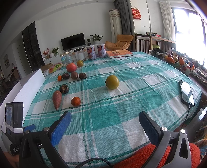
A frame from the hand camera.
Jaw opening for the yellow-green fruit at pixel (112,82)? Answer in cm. 4.9cm
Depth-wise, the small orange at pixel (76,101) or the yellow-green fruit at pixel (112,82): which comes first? the small orange
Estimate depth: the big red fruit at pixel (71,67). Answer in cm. 45.5cm
